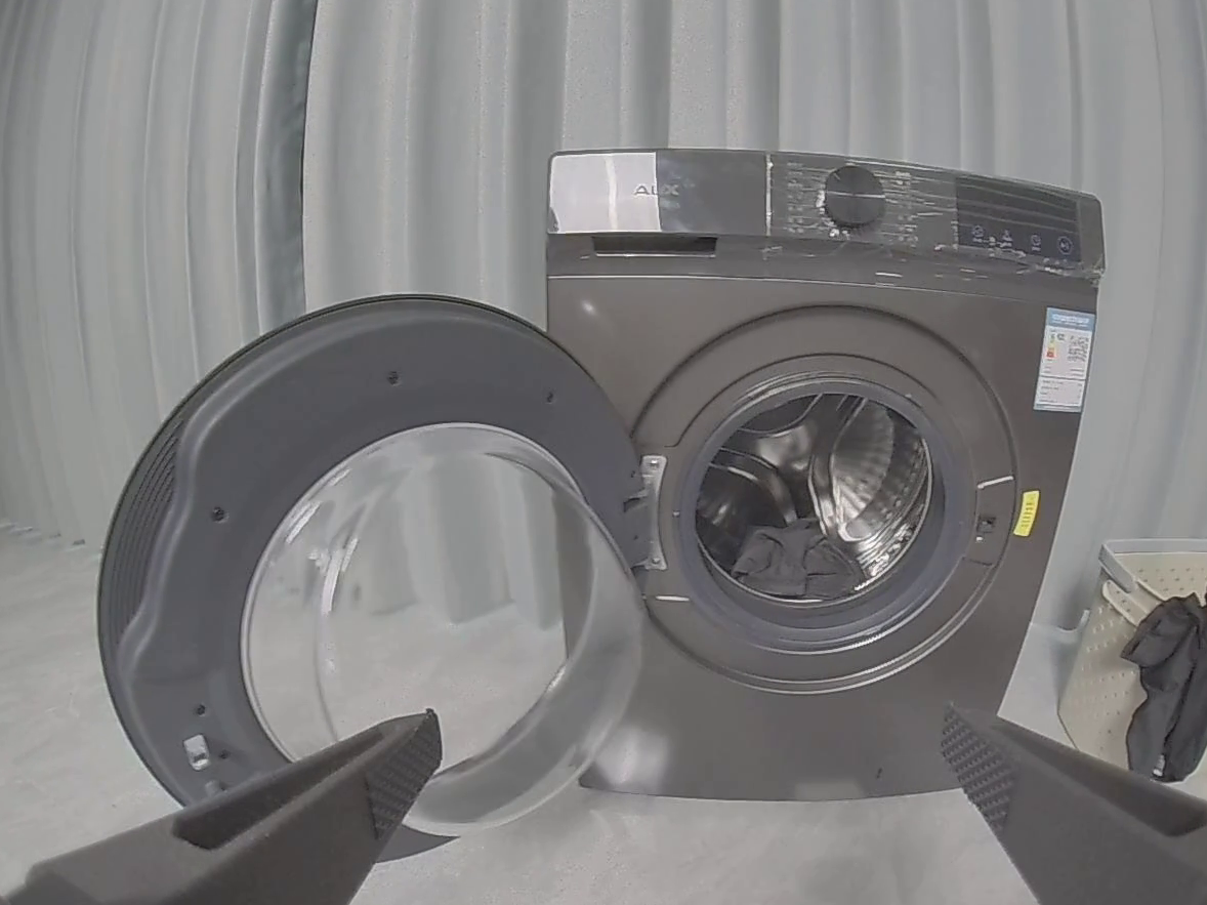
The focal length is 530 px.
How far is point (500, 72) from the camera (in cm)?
80.9
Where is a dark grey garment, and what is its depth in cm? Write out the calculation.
Location: (799, 565)
Endpoints: (739, 554), (853, 561)
Size in the image = √((853 − 739)² + (561 − 554)²) = 114 px
Physical size ≈ 16.2 cm
Distance = focal length × physical size / size in the image = 530 × 16.2 / 114 = 75.3 cm
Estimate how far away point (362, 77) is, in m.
0.822
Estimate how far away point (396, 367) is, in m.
0.309
